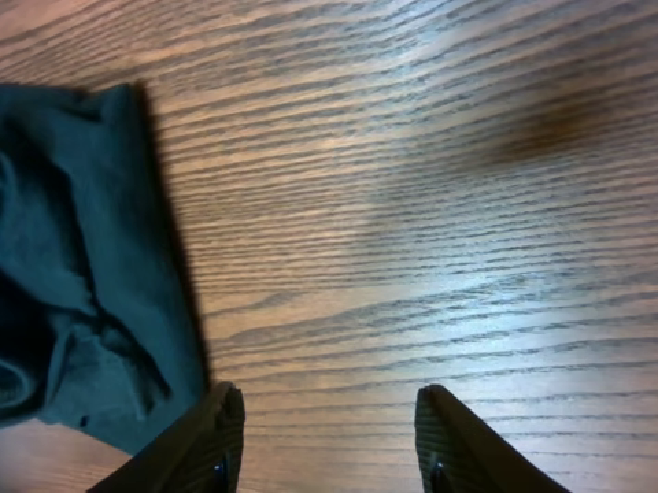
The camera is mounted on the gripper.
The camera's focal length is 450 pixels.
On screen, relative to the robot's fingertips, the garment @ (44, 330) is higher.
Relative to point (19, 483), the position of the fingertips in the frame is higher.
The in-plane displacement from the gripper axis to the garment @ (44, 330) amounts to 5.1 inches to the left and 1.9 inches down.
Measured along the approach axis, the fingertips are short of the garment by 3.7 inches.
